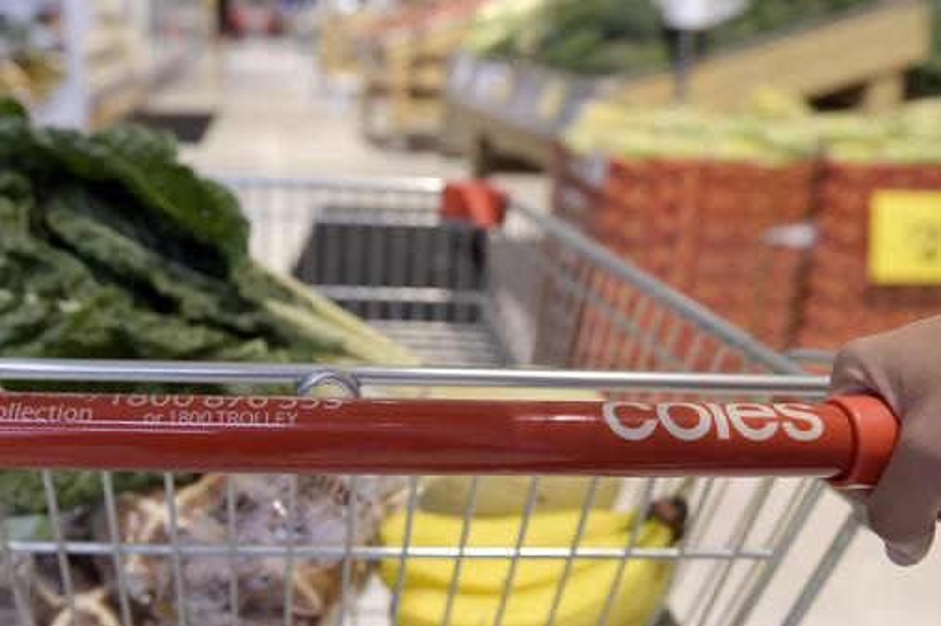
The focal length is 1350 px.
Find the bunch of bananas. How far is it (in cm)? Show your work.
Location: (529, 586)
Edges: (402, 600), (666, 574)
Apparent span = sqrt((666 - 402)^2 + (600 - 574)^2) = 265 px
Physical span: about 16.3 cm
Distance = focal length * physical span / apparent span = 1350 * 16.3 / 265 = 83.0 cm
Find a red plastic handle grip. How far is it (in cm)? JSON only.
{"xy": [333, 437], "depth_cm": 62.4}
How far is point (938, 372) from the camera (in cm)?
61.1
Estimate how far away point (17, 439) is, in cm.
62.4
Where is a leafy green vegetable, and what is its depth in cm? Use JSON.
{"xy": [95, 272], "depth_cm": 90.7}
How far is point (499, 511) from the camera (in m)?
0.876
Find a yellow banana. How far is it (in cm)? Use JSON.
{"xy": [538, 613], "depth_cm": 81.7}
